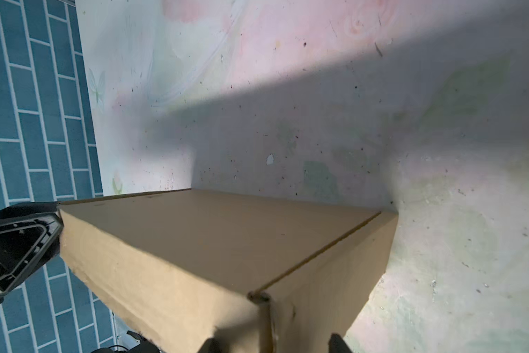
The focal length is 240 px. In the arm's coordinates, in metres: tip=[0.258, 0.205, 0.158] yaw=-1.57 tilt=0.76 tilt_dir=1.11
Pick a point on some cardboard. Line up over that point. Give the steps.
Cardboard: pixel (261, 273)
Going straight down, the gripper lands at: (268, 348)
Offset right in the picture: about -0.003 m
Offset up in the picture: about 0.029 m
Picture right, in the arm's axes = (cos(yaw), sin(yaw)) = (cos(-1.57), sin(-1.57)) = (0.001, -1.000)
Picture up, in the arm's axes = (-sin(yaw), cos(yaw)) = (1.000, 0.001)
Move = offset right * picture right + offset up * picture up = -0.003 * (0.001, -1.000) + 0.029 * (1.000, 0.001) = (0.029, 0.003) m
Target = tip + move = (0.258, 0.205) + (0.029, 0.003) = (0.287, 0.208) m
Length of the move = sqrt(0.029^2 + 0.003^2) = 0.029 m
Already lined up (within 0.02 m)? 0.029 >= 0.02, so no
